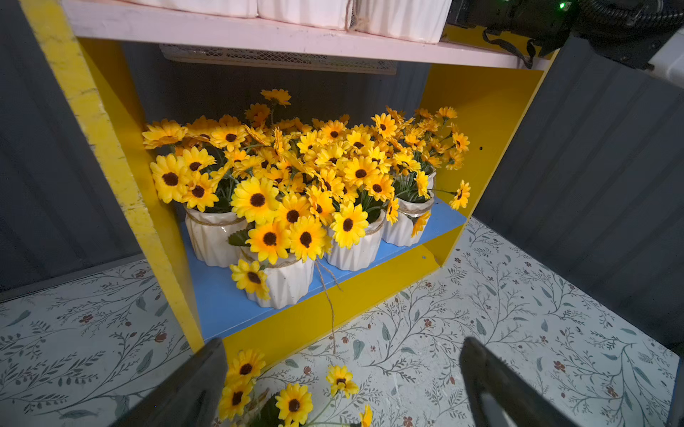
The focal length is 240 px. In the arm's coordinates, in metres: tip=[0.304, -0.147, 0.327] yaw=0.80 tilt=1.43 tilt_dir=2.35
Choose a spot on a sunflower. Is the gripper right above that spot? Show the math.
Sunflower: pixel (295, 405)
Where the gripper would land: below the image
Error right in the image ~ -0.023 m
Error up in the image ~ 0.042 m
Image right, in the arm's axes = (cos(yaw), sin(yaw)) = (cos(0.80), sin(0.80)) = (0.697, 0.717)
Image up, in the arm's axes = (-sin(yaw), cos(yaw)) = (-0.717, 0.697)
Move = error right * image right + error up * image up = -0.023 * (0.697, 0.717) + 0.042 * (-0.717, 0.697) = (-0.046, 0.013) m
New position = tip + move = (0.304, -0.147) + (-0.046, 0.013) = (0.258, -0.134) m
Distance to move = sqrt((-0.046)**2 + 0.013**2) = 0.048 m
Lined up (within 0.02 m)? 0.048 >= 0.02, so no
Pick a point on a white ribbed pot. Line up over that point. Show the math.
White ribbed pot: pixel (355, 258)
Where the gripper would land: below the image
Error right in the image ~ 0.035 m
Error up in the image ~ 0.186 m
Image right, in the arm's axes = (cos(yaw), sin(yaw)) = (cos(0.80), sin(0.80)) = (0.697, 0.717)
Image up, in the arm's axes = (-sin(yaw), cos(yaw)) = (-0.717, 0.697)
Move = error right * image right + error up * image up = 0.035 * (0.697, 0.717) + 0.186 * (-0.717, 0.697) = (-0.109, 0.155) m
New position = tip + move = (0.304, -0.147) + (-0.109, 0.155) = (0.195, 0.008) m
Distance to move = sqrt((-0.109)**2 + 0.155**2) = 0.189 m
Lined up to begin with (within 0.02 m)? 0.189 >= 0.02, so no
